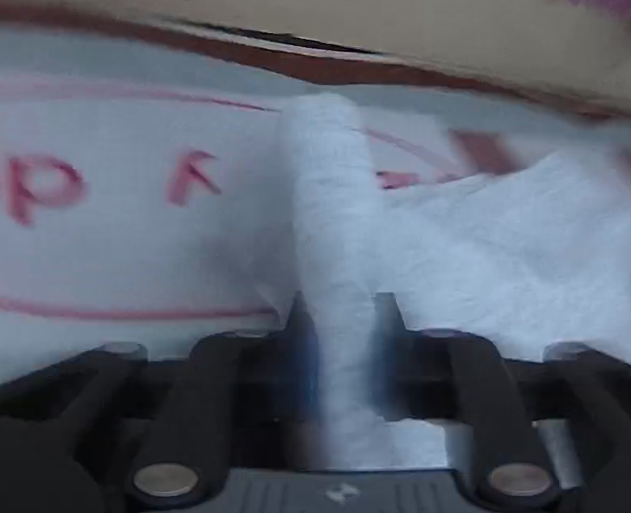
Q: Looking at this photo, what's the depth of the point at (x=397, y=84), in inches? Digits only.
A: 12.6
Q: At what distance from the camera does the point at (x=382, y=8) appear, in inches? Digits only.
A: 11.7
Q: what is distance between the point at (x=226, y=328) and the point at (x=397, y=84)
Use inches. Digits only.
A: 7.8
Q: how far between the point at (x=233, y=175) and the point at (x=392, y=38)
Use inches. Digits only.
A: 6.1
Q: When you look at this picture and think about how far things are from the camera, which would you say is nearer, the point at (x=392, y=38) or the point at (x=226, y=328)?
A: point at (x=226, y=328)
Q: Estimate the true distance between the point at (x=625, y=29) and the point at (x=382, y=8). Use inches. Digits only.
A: 9.1
